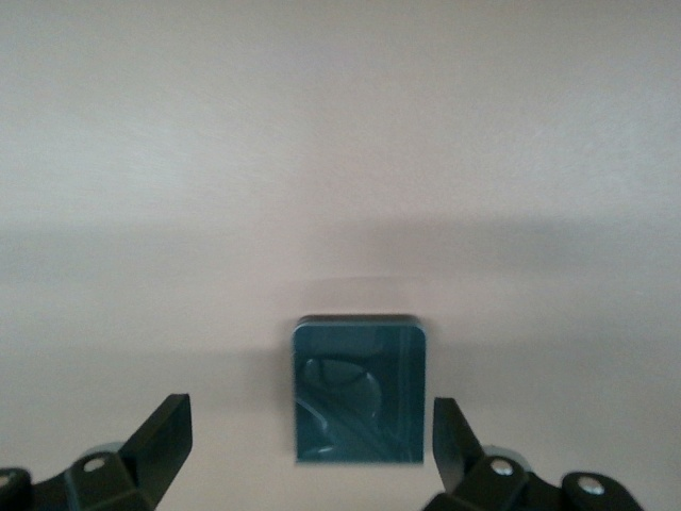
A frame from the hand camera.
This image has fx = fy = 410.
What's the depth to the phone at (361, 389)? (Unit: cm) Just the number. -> 23.0
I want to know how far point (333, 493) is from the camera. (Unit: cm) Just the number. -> 25.4
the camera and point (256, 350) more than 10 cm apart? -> Yes.
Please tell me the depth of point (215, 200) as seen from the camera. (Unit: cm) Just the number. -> 23.0
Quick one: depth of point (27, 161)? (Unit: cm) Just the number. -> 22.9
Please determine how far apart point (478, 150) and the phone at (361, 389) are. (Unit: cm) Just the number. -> 14.6
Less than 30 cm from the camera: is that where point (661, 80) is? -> Yes.
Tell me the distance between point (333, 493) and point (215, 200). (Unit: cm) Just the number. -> 19.2
